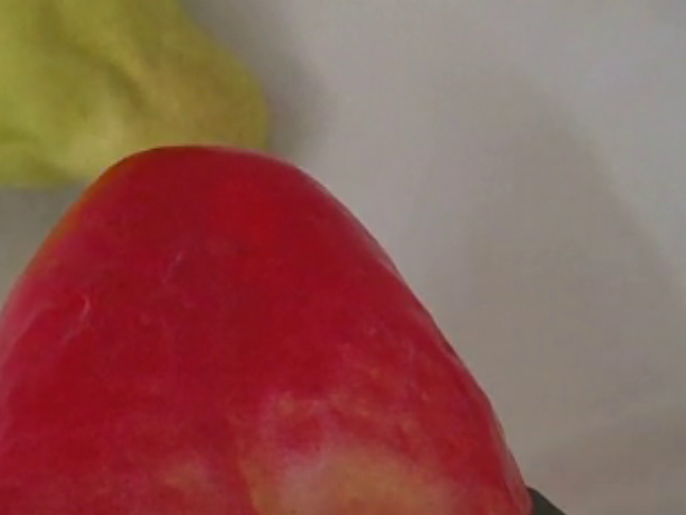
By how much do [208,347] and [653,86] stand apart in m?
0.12

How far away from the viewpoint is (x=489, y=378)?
16.4 cm

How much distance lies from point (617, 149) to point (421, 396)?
0.339 feet

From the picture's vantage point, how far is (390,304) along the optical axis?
0.09m

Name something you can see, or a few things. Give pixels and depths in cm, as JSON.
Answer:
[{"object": "bag", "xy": [675, 104], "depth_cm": 16.7}, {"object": "green pear", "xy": [12, 3], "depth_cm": 13.9}, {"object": "red-pink fruit", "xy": [226, 466], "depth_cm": 6.9}]

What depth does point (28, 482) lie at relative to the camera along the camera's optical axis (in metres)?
0.07

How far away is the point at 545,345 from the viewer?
0.536 ft

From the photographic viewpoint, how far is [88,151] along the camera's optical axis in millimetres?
154

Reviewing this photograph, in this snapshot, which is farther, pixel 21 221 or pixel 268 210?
pixel 21 221

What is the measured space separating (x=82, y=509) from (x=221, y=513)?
0.01m

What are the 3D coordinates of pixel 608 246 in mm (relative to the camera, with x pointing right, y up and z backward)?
(46, 2, -165)

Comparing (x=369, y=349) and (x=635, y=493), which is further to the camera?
(x=635, y=493)

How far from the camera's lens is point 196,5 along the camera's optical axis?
0.639 ft

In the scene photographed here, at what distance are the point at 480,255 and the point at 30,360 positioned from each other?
0.11 meters

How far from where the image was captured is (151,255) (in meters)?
0.08

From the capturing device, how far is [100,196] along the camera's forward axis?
9.1 centimetres

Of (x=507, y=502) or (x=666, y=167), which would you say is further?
(x=666, y=167)

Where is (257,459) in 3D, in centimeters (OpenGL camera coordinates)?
(-0.7, -1.6, -7.0)
